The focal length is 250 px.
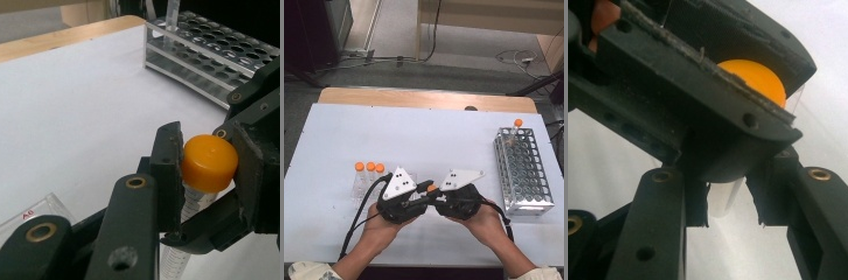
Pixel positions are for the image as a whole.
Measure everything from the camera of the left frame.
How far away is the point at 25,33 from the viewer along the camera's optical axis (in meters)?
2.056

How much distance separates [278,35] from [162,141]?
944mm

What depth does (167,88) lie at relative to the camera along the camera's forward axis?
1.232ft

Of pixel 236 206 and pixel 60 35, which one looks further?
pixel 60 35

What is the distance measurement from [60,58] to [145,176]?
0.391 meters

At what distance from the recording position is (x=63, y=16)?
230.0cm

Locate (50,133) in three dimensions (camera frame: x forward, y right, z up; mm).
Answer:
(299, -97, 7)

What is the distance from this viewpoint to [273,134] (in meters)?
0.115

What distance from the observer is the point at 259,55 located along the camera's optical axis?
0.307 meters

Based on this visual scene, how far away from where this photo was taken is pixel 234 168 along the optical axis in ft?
0.277

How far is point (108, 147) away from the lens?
0.939 ft

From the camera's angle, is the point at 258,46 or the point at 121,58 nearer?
the point at 258,46

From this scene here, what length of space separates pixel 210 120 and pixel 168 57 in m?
0.113

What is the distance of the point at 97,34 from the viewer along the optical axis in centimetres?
54.2

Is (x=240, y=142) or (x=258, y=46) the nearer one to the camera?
(x=240, y=142)

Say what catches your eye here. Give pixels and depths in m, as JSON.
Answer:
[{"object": "orange cap", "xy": [209, 161], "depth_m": 0.081}]

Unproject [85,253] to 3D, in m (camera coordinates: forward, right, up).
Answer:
(0.068, -0.014, -0.029)

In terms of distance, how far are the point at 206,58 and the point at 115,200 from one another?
1.097 feet
